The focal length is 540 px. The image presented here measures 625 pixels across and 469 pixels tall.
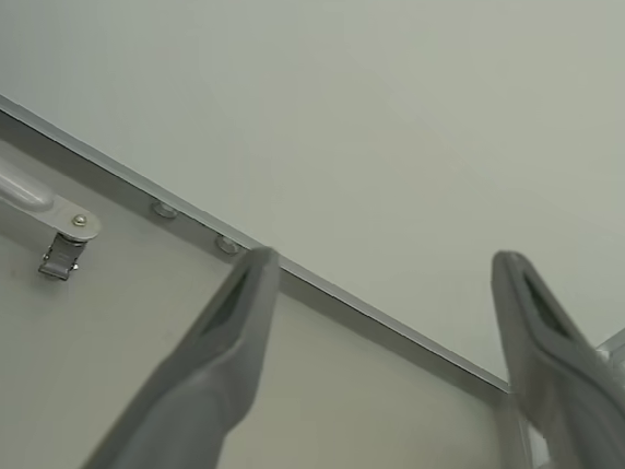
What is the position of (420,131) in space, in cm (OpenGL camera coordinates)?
(12.6, 11.9, -62.0)

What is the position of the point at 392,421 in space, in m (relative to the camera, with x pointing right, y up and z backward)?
(0.116, -0.268, -0.742)

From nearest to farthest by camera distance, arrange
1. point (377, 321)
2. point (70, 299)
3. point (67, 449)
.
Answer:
point (67, 449)
point (70, 299)
point (377, 321)

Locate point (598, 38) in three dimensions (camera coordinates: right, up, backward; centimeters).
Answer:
(29.5, 20.3, -53.6)

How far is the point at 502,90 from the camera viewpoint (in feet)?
1.90

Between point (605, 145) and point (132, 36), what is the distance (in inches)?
21.17

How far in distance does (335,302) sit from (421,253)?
202mm

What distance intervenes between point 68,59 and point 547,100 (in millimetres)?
527

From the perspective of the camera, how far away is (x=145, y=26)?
0.59m

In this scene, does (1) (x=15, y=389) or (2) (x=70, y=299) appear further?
(2) (x=70, y=299)

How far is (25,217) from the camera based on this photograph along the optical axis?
2.149 feet

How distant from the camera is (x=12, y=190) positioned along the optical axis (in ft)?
1.91

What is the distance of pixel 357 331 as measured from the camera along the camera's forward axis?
0.84 m

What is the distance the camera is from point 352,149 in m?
0.64

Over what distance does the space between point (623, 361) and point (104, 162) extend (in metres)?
0.78

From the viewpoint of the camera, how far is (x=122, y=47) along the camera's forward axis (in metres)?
0.61

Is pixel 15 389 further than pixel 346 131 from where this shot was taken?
No

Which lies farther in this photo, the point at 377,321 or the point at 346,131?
the point at 377,321

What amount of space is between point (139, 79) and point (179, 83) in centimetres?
4.5

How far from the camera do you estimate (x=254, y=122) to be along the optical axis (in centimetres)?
64.1

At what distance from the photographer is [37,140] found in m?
0.73

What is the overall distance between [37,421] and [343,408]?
0.37 metres

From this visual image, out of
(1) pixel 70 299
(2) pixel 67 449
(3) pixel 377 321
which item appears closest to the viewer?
(2) pixel 67 449
